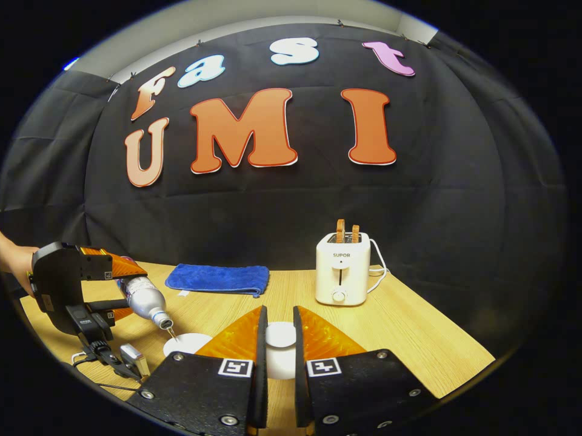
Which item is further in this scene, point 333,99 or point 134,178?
point 134,178

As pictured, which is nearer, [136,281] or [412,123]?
[136,281]

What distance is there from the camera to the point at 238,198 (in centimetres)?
61.1

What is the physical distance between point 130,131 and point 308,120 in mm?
844

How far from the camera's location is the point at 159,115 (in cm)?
57.7

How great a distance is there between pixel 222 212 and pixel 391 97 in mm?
753

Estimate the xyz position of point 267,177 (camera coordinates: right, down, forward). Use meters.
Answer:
(-0.073, -0.143, 0.590)

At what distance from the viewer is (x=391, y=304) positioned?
0.370 m

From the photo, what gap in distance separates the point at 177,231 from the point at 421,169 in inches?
35.69

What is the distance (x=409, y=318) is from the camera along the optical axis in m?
0.298

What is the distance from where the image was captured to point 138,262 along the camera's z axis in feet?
2.253

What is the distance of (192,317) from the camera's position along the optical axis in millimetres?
357

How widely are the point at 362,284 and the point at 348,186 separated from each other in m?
0.330

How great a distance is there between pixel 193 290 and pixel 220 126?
2.032ft

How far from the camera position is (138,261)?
69.1 centimetres

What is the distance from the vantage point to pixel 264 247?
0.638 meters

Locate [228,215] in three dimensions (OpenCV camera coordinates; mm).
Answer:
(-208, -9, 625)

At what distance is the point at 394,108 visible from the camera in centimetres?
47.9

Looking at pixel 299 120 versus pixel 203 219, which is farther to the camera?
pixel 203 219

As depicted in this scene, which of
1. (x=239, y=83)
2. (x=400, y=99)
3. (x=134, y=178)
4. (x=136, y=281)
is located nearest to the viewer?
(x=136, y=281)

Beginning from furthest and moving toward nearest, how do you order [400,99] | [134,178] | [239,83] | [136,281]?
[134,178], [239,83], [400,99], [136,281]

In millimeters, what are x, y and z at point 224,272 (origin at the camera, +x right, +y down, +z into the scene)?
(-225, 209, 604)

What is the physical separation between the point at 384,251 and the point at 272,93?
0.715m
